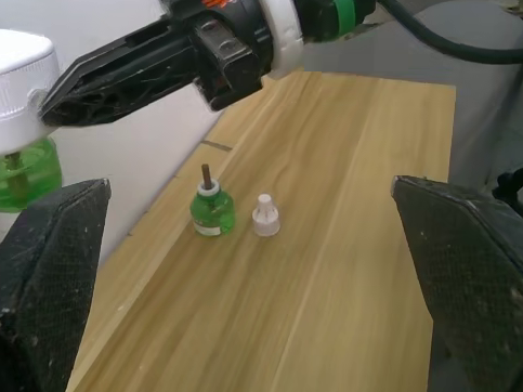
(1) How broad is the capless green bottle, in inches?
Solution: Something like 1.6 in.
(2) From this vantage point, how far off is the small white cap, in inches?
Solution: It's about 16.6 in away.
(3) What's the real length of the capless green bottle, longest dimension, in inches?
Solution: 2.9 in.
